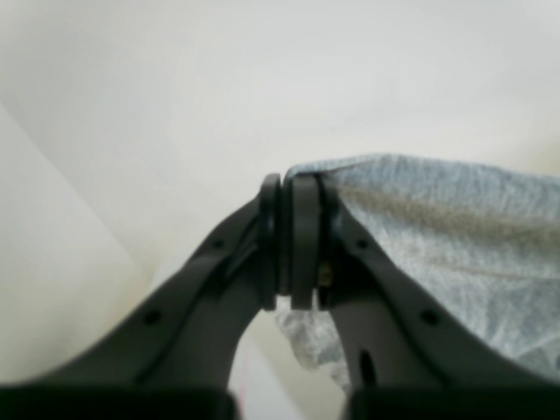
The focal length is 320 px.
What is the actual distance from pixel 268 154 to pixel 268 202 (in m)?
0.494

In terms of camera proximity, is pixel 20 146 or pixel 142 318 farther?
pixel 20 146

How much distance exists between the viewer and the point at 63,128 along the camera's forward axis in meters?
0.572

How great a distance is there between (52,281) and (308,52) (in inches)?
23.83

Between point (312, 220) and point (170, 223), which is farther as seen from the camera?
point (170, 223)

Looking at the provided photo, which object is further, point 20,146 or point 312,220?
point 20,146

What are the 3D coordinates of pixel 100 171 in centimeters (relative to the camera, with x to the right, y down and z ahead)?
(-34.2, -7.3, 62.0)

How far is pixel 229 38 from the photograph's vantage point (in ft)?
1.573

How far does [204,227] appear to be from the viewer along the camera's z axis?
69.0 cm

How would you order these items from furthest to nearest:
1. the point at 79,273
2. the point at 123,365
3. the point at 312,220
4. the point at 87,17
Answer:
the point at 79,273, the point at 87,17, the point at 312,220, the point at 123,365

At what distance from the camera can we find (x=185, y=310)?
0.210 feet

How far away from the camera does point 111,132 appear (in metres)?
0.572

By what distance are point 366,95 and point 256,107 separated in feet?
0.595

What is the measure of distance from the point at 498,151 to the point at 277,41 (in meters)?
0.441

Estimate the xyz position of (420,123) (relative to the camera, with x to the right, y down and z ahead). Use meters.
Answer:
(0.245, -0.150, 0.541)

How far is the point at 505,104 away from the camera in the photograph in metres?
0.515

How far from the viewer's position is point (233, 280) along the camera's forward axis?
0.082 m

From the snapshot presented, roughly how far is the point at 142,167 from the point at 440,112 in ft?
1.791

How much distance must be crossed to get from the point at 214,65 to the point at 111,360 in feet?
1.699

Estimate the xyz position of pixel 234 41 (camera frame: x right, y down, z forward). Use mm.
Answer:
(-67, -253, 480)

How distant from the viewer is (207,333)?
2.82 inches

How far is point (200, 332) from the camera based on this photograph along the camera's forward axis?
6.8 centimetres

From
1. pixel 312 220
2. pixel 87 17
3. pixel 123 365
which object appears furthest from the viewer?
pixel 87 17
